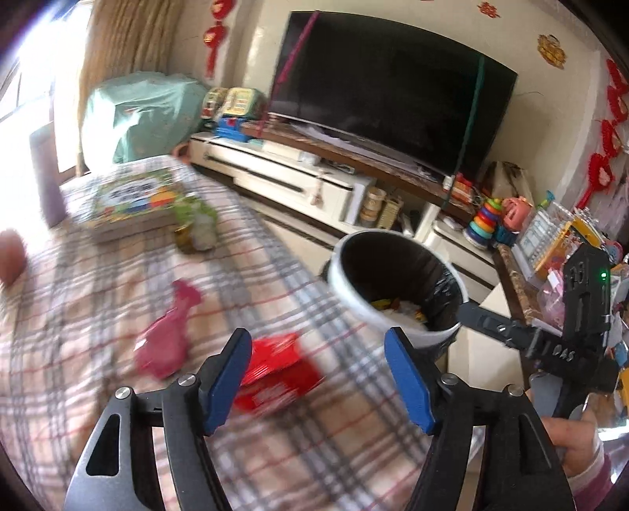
Pixel (343, 119) is how far from pixel (370, 242) in metres? A rough figure will do.
=> 1.01
Has pixel (275, 412) got more than 0.098m of space between it and the camera? Yes or no?
=> Yes
closer one? pixel (370, 242) / pixel (442, 115)
=> pixel (370, 242)
Using depth, how far is pixel (275, 412) from pixel (217, 270) in metres? A rough figure will do.
=> 0.17
From the camera, how far is pixel (228, 319) in metres? A rough figure will do.
=> 0.23
What is the depth value of pixel (343, 119) in metres? A rough figure will do.
=> 1.08
